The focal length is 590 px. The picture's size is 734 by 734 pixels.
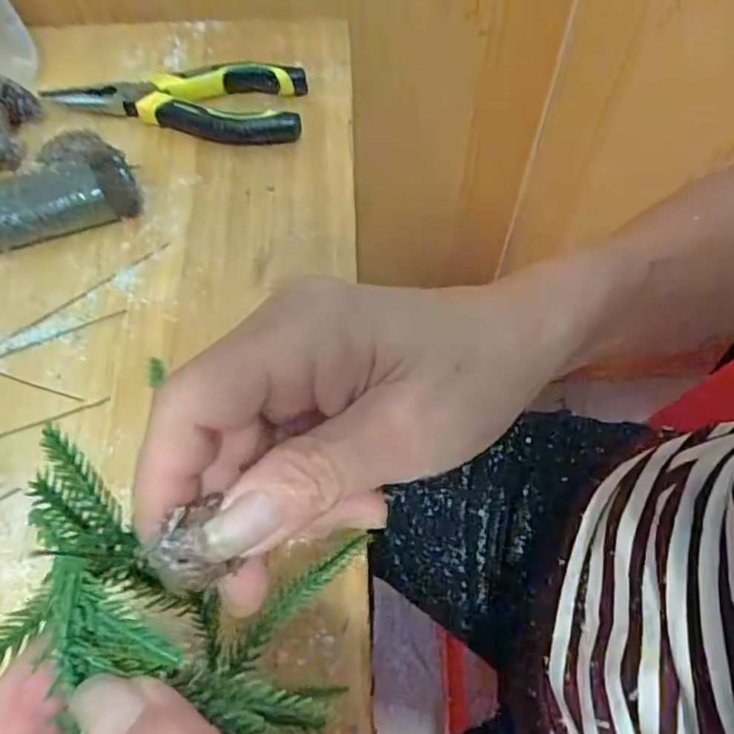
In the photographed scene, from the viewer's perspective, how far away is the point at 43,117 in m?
0.361

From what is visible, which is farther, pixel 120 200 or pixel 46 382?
pixel 120 200

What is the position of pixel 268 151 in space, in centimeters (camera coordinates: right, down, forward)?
(-5.8, -12.7, 34.8)

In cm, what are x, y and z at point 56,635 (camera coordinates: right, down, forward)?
(-6.9, 6.0, 13.1)

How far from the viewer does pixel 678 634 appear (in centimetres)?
25.0

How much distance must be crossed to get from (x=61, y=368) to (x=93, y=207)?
89 millimetres

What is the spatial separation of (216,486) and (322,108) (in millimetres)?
281

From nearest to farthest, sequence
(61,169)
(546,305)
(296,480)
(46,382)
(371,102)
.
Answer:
(296,480)
(546,305)
(46,382)
(61,169)
(371,102)

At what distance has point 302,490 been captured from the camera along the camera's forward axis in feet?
0.514

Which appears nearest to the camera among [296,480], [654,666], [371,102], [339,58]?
[296,480]

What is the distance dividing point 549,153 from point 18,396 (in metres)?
0.584

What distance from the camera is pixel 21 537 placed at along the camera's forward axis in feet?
0.790

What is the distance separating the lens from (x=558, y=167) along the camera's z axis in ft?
2.198

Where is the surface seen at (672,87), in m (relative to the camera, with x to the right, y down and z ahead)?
(0.297, -0.272, 0.574)

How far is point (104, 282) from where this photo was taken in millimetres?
303

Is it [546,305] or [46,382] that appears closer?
[546,305]

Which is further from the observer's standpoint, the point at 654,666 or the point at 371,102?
the point at 371,102

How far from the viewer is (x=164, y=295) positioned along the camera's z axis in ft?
0.980

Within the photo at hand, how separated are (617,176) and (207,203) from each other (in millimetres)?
523

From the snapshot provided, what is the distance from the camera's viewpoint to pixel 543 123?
620mm

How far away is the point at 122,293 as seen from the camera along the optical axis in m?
0.300

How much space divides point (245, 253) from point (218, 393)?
178 millimetres
